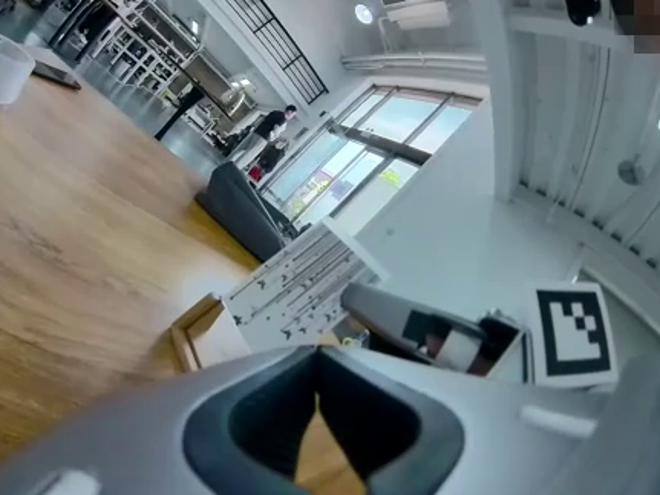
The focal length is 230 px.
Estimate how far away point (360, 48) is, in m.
5.130
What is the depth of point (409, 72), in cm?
419.5
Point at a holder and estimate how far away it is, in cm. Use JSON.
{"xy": [192, 331], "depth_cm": 21.2}
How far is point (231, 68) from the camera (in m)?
5.036
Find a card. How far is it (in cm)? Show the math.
Pixel: (297, 281)
Edges: (243, 342), (360, 245)
Size in the image = √((360 - 243)² + (342 - 245)²) = 152 px
True size ≈ 13.7 cm
Depth = focal length · true size / size in the image = 230 · 13.7 / 152 = 20.7 cm
